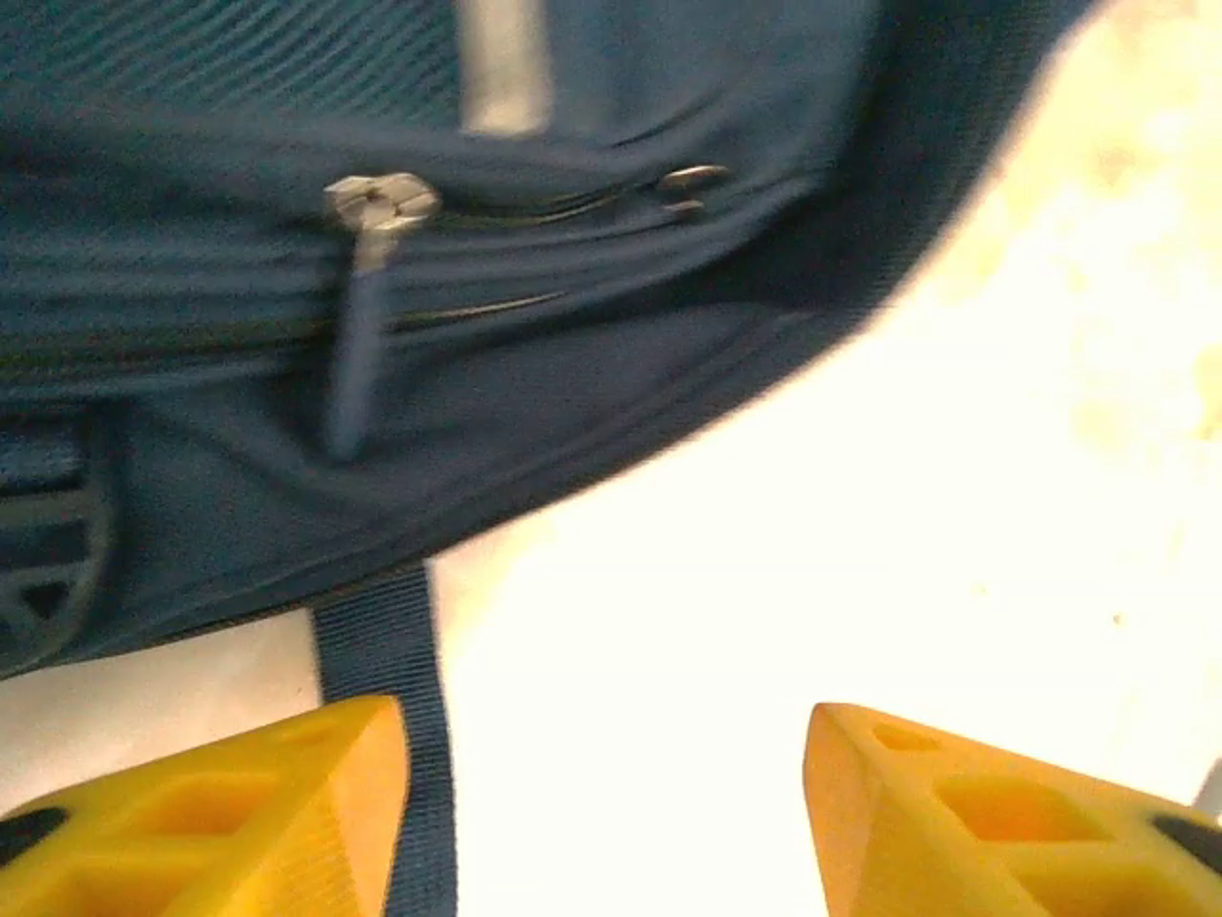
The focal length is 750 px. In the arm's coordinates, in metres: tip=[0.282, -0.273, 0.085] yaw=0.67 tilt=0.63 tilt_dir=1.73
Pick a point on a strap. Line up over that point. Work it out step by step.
Strap: pixel (375, 635)
Going straight down, the gripper lands at: (491, 652)
Gap right in the picture: about -0.024 m
Gap up in the picture: about 0.005 m
Picture right, in the arm's axes = (cos(yaw), sin(yaw)) = (cos(0.67), sin(0.67)) = (0.784, 0.621)
Picture up, in the arm's axes = (-sin(yaw), cos(yaw)) = (-0.621, 0.784)
Move = gap right * picture right + gap up * picture up = -0.024 * (0.784, 0.621) + 0.005 * (-0.621, 0.784) = (-0.022, -0.011) m
New position = tip + move = (0.282, -0.273) + (-0.022, -0.011) = (0.260, -0.284) m
Distance to move = sqrt((-0.022)^2 + (-0.011)^2) = 0.025 m
Lined up to begin with (within 0.02 m)? 0.025 >= 0.02, so no
